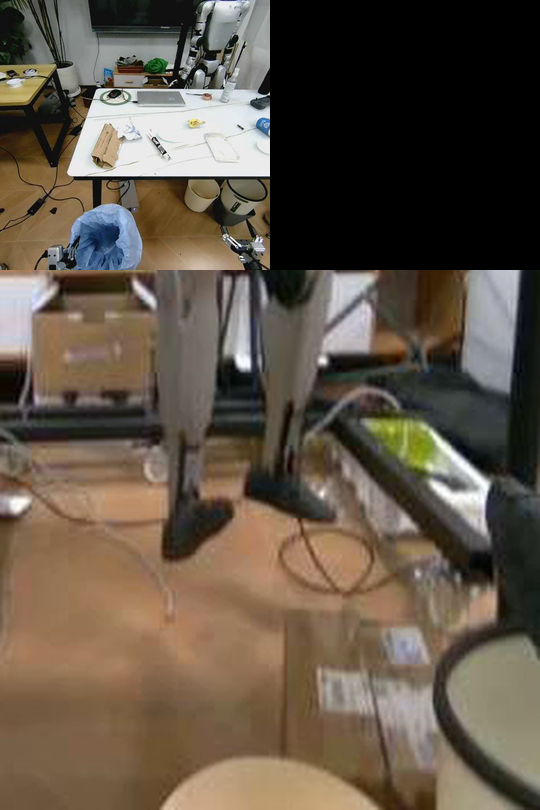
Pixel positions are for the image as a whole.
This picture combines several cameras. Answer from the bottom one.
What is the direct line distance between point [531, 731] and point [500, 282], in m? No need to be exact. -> Roughly 1.9 m
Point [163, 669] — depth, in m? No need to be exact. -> Roughly 1.4 m
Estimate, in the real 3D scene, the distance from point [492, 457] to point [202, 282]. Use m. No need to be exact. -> Roughly 1.2 m
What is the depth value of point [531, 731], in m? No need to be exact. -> Roughly 0.7 m
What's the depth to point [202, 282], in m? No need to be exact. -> Roughly 1.1 m
